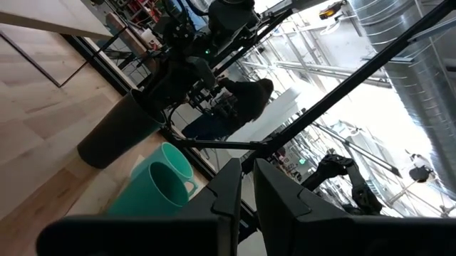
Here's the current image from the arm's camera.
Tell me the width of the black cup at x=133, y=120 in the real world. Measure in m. 0.061 m.
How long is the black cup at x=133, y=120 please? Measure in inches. 5.5 in.
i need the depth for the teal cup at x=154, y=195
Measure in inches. 11.3 in.
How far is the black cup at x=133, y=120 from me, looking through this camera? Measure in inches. 14.0 in.
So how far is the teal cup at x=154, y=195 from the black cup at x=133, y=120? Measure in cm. 13.1 cm.
